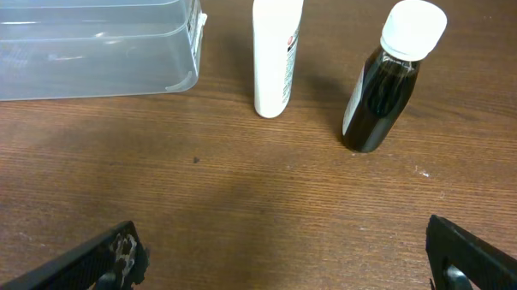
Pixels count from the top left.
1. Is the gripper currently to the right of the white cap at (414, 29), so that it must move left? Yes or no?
no
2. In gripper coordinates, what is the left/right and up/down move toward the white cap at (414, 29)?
right 7.7 cm; up 6.1 cm
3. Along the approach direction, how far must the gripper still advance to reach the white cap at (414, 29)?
about 8.8 cm
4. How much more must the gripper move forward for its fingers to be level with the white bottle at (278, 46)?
about 12.0 cm
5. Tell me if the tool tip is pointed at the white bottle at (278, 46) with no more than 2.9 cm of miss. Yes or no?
no
